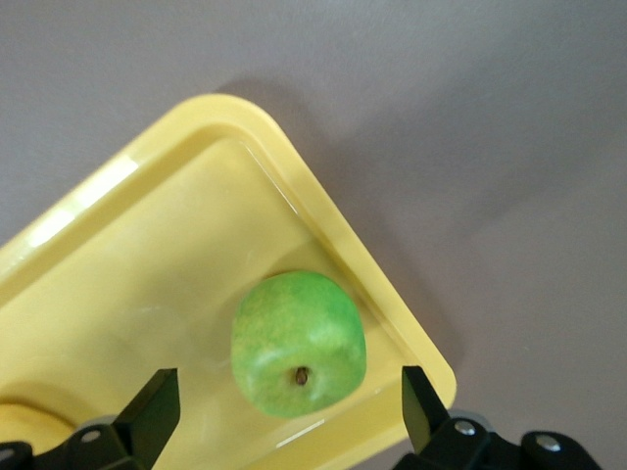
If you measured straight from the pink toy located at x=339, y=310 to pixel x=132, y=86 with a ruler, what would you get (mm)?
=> I'd need a view that shows the pink toy, and this one doesn't.
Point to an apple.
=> x=299, y=343
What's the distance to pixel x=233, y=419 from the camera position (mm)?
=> Around 294 mm
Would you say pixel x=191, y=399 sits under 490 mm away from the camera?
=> Yep
